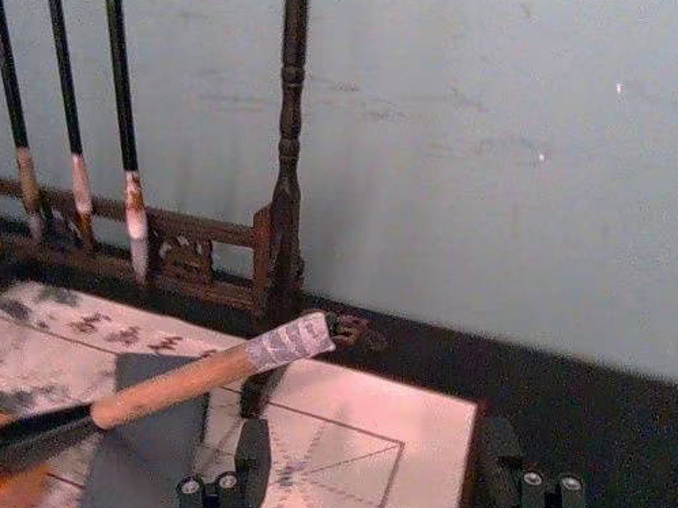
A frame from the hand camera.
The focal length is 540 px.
what depth is the brush at (180, 380) at
roughly 21.6 cm
Looking at this photo, what's the depth of the surface at (281, 228)?
roughly 32.6 cm
As seen in the photo, which lies farther from the camera: the surface at (187, 210) or the surface at (526, 388)?
the surface at (187, 210)
Does the surface at (586, 115) appear closer to the camera than the surface at (143, 158) in this picture?
yes
Out of the surface at (328, 300) and the surface at (234, 356), which one is the farther away?
the surface at (328, 300)
What distance separates the surface at (234, 356) from the surface at (187, 210)?
roughly 31.7 cm
